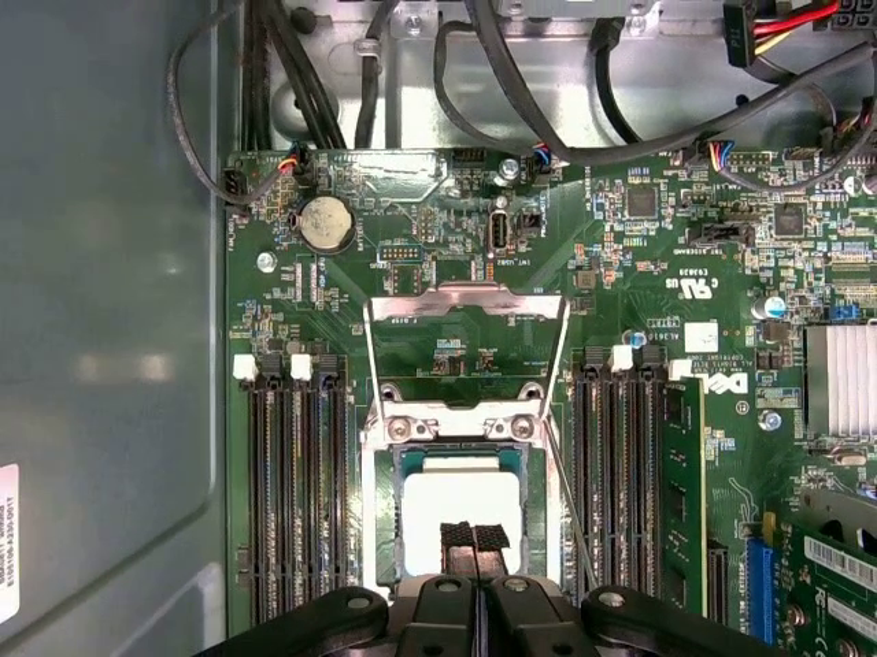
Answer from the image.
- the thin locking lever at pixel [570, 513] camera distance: 21 centimetres
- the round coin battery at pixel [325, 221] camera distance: 20 centimetres
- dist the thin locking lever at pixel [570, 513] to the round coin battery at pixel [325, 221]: 14 centimetres
